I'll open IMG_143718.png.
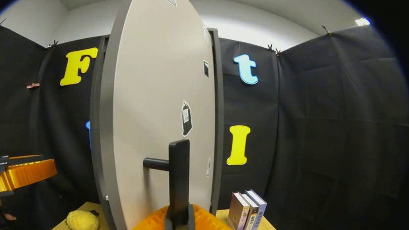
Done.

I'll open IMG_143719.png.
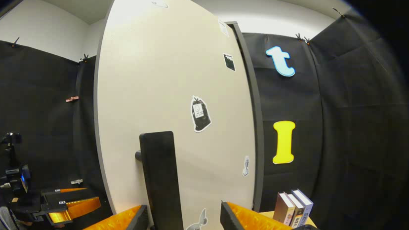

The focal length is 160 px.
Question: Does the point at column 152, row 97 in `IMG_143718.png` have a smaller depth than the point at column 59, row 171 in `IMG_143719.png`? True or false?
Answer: True

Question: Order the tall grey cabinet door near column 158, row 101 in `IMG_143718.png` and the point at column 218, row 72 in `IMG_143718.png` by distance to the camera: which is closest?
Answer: The tall grey cabinet door near column 158, row 101 in `IMG_143718.png`

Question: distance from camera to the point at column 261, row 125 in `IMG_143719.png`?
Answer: About 37.1 centimetres

